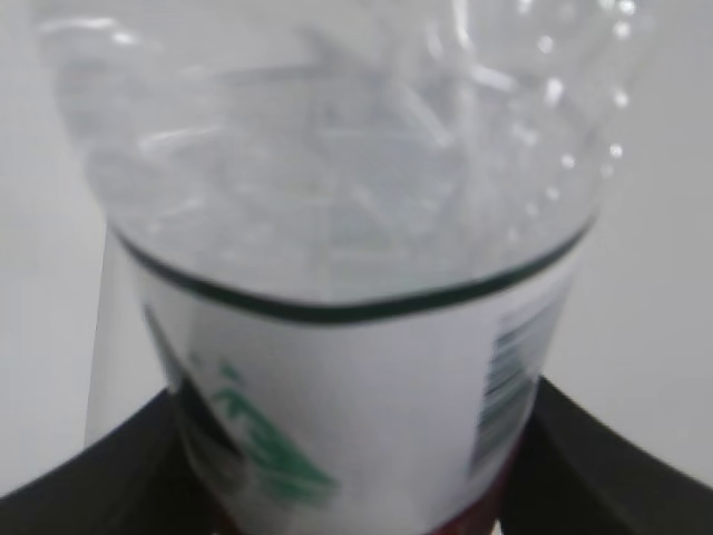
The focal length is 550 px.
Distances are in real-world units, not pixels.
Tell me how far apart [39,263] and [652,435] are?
43.2cm

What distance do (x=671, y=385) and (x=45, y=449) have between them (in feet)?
1.343

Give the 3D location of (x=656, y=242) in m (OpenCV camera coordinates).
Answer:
(0.198, -0.003, 0.366)

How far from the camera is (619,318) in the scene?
1.192 feet

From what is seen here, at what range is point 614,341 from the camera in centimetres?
36.2

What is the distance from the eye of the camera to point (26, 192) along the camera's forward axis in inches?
15.69

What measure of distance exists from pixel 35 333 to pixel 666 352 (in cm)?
42.0

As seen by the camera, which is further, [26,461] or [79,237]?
[79,237]

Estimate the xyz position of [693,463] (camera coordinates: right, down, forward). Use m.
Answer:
(0.204, 0.132, 0.336)

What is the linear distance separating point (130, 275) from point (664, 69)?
0.446 metres

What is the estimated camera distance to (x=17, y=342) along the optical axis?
361mm

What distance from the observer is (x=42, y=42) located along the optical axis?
1.465 feet

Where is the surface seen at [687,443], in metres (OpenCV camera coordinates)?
(0.202, 0.120, 0.339)

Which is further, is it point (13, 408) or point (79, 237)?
point (79, 237)

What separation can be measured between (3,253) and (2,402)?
0.314 ft

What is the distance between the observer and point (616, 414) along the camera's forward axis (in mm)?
354

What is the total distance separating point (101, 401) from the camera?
430mm

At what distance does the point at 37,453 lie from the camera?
0.360 meters

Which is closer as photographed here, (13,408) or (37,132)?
(13,408)

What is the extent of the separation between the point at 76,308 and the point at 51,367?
5.8cm

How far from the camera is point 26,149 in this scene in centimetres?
40.7
